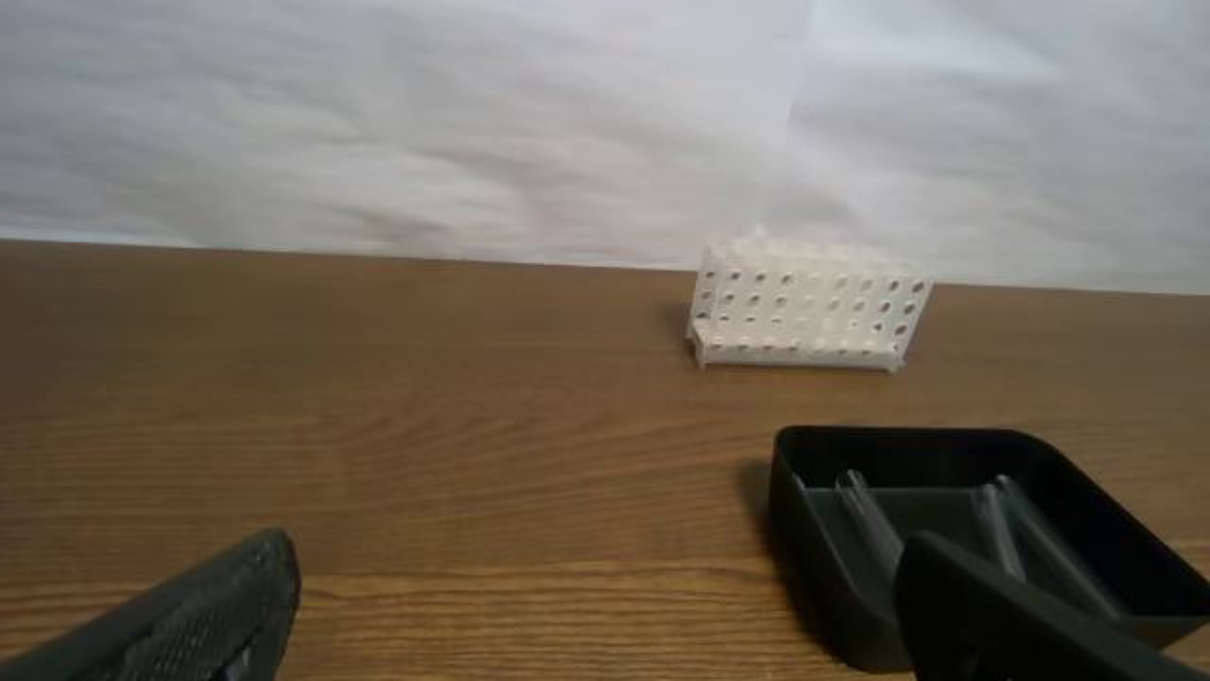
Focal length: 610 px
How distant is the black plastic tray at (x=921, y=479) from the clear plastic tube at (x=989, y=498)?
Approximately 4.3 cm.
